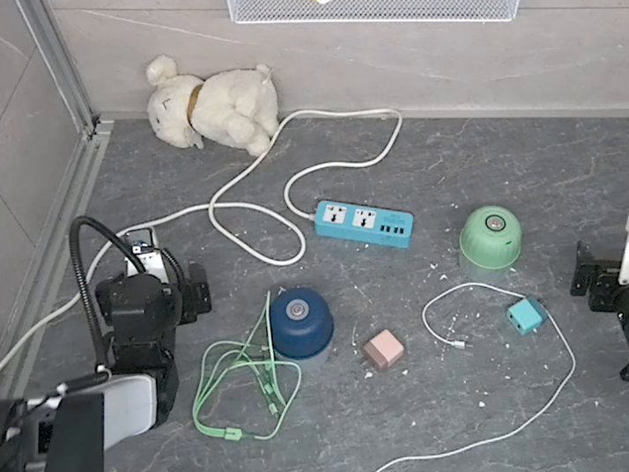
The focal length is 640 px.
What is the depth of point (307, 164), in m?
1.164
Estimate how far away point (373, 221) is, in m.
1.045
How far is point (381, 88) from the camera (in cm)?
121.7
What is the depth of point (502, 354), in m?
0.930
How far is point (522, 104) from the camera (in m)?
1.246
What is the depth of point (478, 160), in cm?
116.8
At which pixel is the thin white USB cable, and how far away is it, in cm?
(560, 333), 94.6 cm
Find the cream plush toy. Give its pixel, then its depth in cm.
(245, 119), 110.7 cm
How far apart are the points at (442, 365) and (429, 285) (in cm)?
13.2
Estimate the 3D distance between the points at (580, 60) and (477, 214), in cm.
41.7
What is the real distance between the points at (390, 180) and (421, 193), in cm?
5.9
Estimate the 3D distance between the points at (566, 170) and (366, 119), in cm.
38.1
